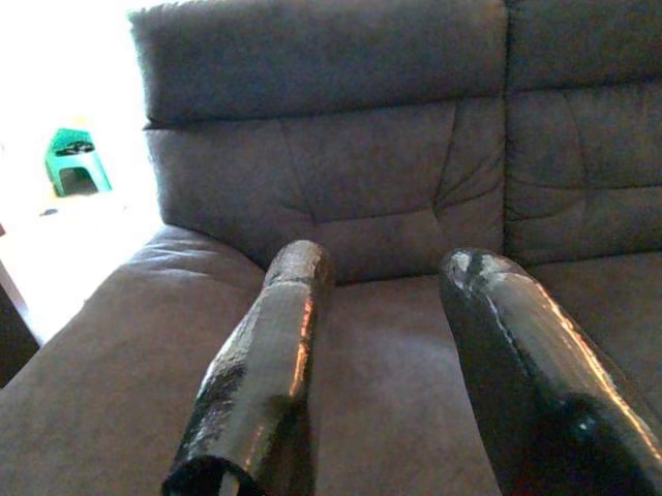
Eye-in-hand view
Compare the depth of pixel (276, 151) and pixel (26, 301); which is closer to the camera? Answer: pixel (276, 151)
Compare the depth of pixel (594, 221) and pixel (294, 57); which is closer to the camera? Answer: pixel (294, 57)
Compare the depth of pixel (77, 397) and pixel (201, 239); which is closer to the camera? Answer: pixel (77, 397)
Depth to pixel (584, 241), please. Answer: 819 mm
Pixel (201, 239) from pixel (294, 57), distance? Answer: 359 mm
